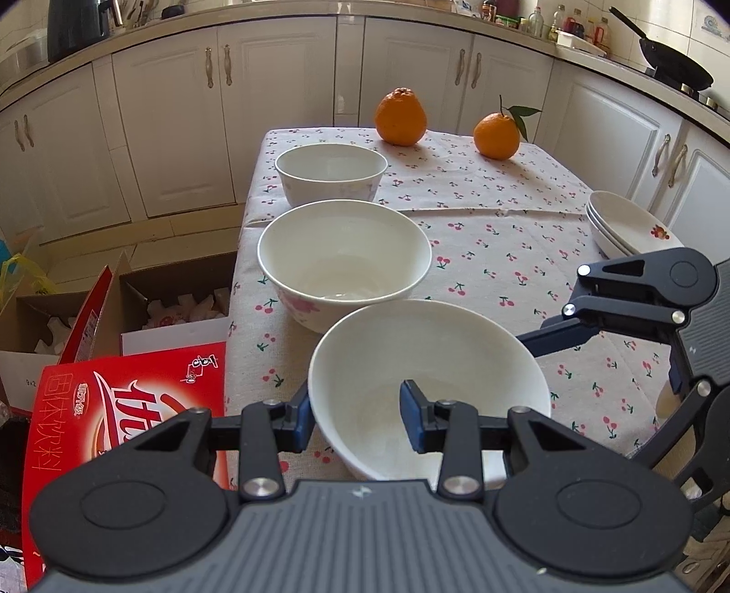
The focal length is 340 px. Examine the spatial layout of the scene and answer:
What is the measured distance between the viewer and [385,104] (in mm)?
452

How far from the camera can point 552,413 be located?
197 mm

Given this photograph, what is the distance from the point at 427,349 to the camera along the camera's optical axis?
181 mm

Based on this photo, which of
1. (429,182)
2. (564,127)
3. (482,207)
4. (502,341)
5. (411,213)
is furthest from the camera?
(564,127)

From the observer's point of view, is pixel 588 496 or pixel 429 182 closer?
pixel 588 496

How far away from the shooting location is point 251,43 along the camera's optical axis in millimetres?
775

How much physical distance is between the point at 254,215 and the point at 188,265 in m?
0.377

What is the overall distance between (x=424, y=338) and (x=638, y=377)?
8.31 inches

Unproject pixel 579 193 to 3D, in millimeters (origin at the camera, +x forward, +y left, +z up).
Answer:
(467, -370, 192)

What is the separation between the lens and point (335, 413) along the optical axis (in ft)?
0.484

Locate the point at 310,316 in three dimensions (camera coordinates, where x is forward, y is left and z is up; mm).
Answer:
(197, 29, -5)

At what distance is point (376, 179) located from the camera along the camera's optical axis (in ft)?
0.966

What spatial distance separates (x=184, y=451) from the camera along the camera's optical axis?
2.69 inches

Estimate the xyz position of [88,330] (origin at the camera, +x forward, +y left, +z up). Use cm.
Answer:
(49.9, 52.6, -4.5)

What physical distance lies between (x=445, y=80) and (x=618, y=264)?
3.767ft

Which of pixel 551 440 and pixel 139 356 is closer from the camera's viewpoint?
pixel 551 440

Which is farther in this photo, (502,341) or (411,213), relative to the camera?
(411,213)

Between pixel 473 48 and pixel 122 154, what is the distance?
1.308 meters

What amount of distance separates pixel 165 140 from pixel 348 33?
71.2 cm

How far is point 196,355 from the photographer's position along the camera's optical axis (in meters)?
0.370

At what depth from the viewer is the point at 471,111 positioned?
42.58 inches

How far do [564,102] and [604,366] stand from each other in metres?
1.253

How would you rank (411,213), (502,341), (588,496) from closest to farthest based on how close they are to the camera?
(588,496) → (502,341) → (411,213)
